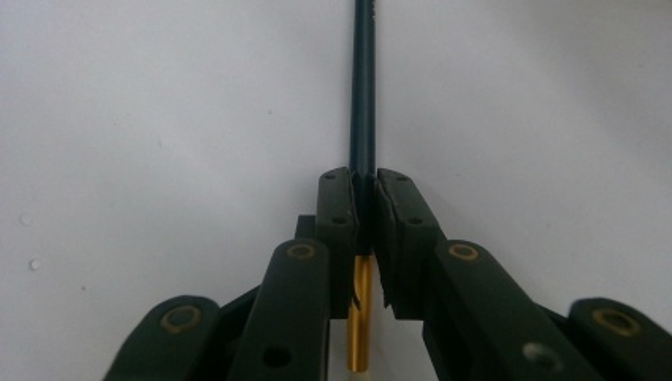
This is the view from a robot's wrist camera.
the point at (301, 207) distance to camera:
0.109 metres
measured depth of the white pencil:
no white pencil in view
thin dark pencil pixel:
(363, 88)
